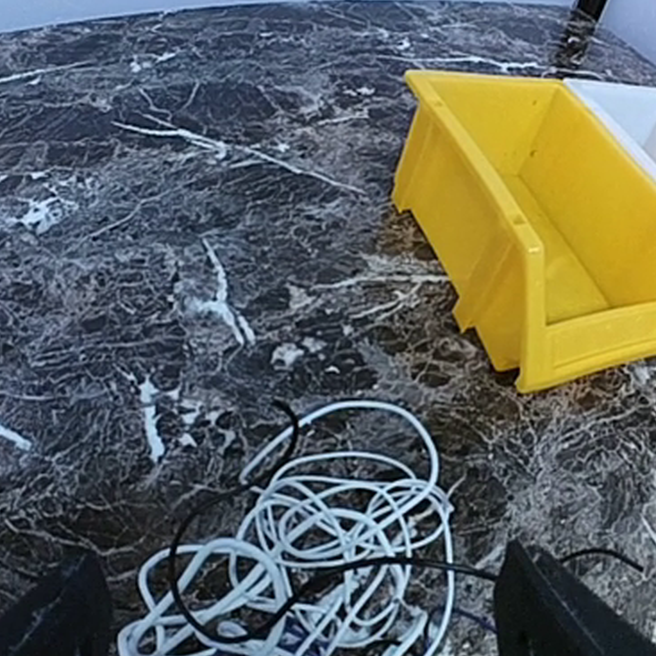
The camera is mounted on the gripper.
can u tell if the yellow bin seen at (562, 247) is left or right of gripper
Format: JSON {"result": "right"}
